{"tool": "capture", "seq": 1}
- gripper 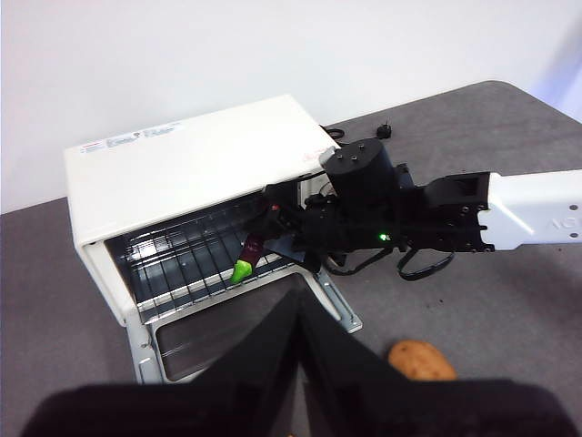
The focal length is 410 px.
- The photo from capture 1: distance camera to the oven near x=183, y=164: 0.559 meters
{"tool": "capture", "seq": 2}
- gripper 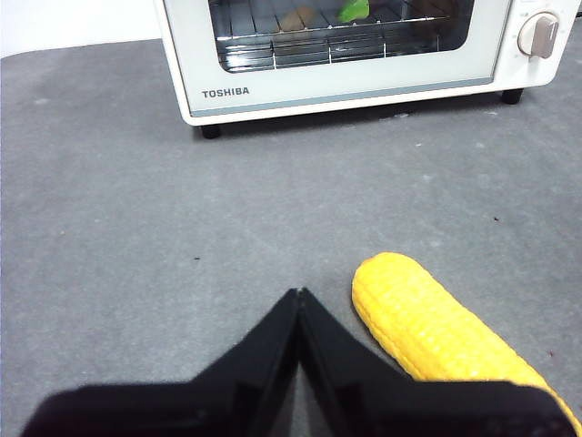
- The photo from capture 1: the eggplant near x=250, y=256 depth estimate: 0.562 meters
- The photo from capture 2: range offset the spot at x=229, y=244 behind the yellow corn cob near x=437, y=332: 0.114 meters
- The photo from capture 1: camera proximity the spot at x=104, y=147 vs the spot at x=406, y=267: the spot at x=104, y=147
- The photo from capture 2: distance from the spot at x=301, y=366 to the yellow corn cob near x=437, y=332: 0.095 meters
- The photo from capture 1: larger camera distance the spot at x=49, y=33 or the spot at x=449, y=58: the spot at x=449, y=58
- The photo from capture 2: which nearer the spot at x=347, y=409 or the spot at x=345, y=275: the spot at x=347, y=409
